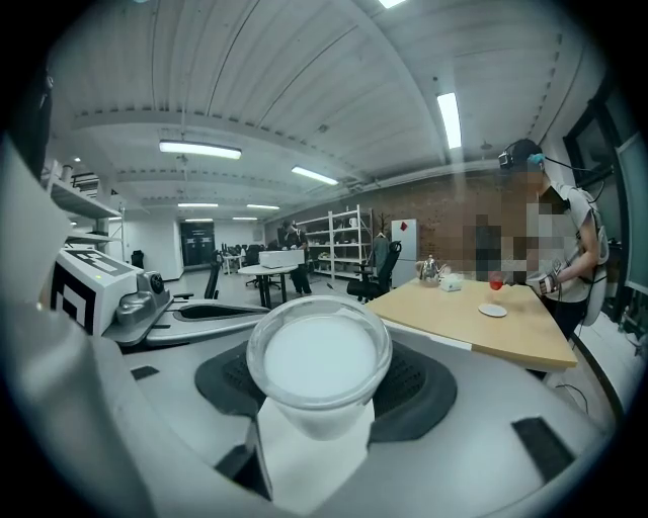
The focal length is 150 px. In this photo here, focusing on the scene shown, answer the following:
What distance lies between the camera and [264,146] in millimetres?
2043

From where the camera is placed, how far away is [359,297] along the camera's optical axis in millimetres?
2108

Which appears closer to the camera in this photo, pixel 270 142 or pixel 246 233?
pixel 270 142

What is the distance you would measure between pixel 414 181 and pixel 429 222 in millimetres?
1018

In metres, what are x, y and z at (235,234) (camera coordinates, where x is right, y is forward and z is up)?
(-3.925, 6.247, 0.938)

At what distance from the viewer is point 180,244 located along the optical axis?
5.465 metres

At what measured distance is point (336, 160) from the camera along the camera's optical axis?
289.2 centimetres

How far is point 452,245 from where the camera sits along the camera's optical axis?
265.5 cm

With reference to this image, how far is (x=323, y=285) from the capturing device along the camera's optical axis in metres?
3.806

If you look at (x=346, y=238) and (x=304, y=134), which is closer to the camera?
(x=304, y=134)

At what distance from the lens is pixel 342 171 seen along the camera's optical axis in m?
3.127

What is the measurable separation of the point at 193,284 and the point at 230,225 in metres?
3.031

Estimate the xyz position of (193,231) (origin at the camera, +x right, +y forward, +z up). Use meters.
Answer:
(-5.896, 5.712, 1.096)

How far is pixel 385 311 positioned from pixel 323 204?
4928mm

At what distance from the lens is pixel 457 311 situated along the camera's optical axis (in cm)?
62.0

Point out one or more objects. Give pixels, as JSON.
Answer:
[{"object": "cup", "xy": [318, 363]}]

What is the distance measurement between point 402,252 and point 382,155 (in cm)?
206.0

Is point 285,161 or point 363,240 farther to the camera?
point 363,240
